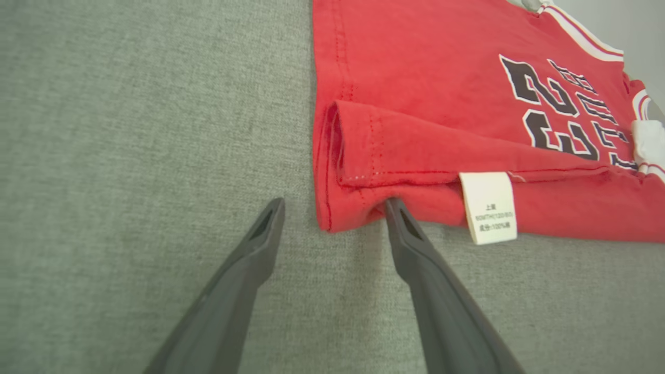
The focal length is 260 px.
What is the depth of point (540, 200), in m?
0.124
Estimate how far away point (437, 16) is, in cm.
17.0
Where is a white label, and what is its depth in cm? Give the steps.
Position in the image: (486, 186)
Edge pixels: (484, 172), (495, 242)
Span in the image = sqrt((495 - 484)^2 + (242 - 172)^2) = 71 px
Physical span ≈ 3.0 cm
Depth = focal length * physical span / span in the image = 260 * 3.0 / 71 = 11.0 cm
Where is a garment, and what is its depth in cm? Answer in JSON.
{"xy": [471, 84], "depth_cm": 14.9}
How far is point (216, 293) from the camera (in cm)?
6.4
